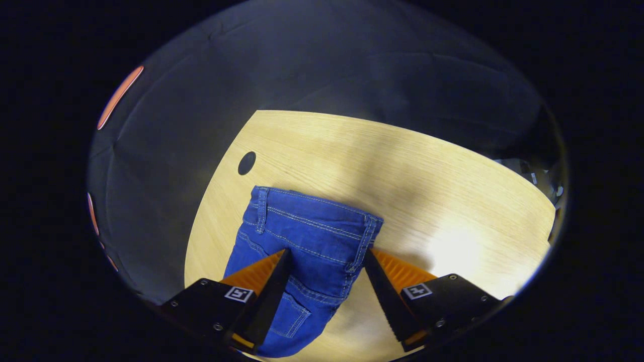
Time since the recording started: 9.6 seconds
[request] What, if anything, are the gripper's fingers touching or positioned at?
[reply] The gripper's fingers are at a folded pair of blue jeans.
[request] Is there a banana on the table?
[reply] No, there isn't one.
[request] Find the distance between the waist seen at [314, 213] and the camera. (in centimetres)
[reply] 15.0 cm
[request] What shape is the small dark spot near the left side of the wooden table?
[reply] Oval
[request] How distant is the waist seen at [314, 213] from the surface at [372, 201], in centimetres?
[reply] 5.9 cm
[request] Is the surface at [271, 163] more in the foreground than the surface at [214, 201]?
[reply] yes
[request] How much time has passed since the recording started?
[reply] 9.6 seconds
